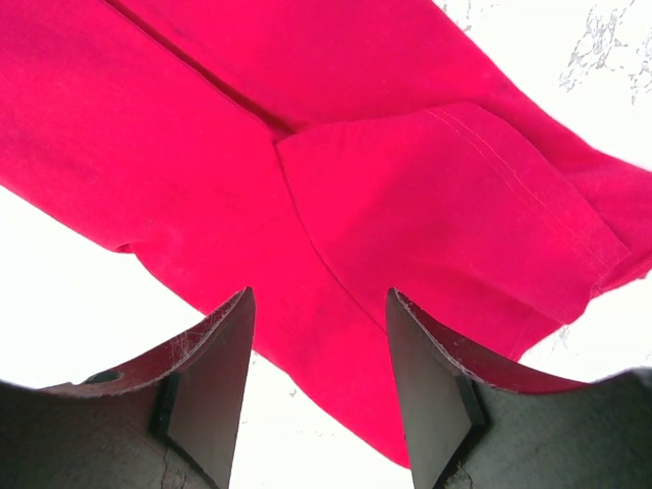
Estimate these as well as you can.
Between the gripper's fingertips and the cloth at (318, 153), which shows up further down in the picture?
the gripper's fingertips
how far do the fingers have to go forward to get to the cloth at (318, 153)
around 100 mm
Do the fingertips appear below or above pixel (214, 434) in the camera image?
above
